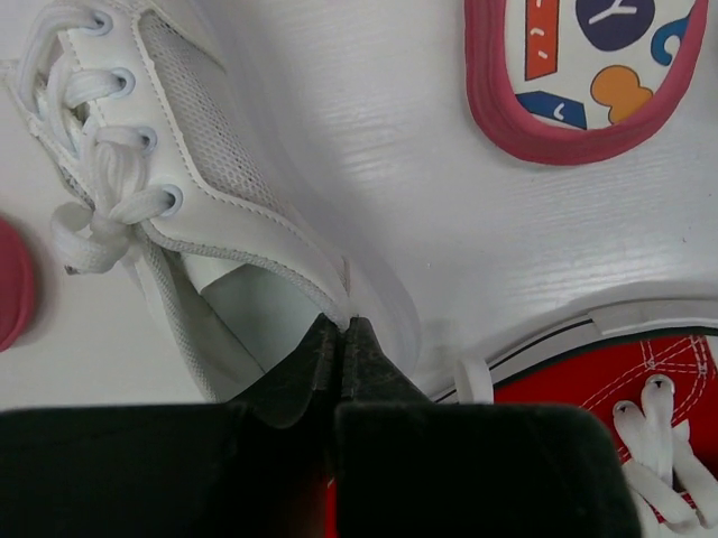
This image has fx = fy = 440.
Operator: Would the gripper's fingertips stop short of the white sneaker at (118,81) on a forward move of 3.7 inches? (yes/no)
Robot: no
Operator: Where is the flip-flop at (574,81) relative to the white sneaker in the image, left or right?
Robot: right
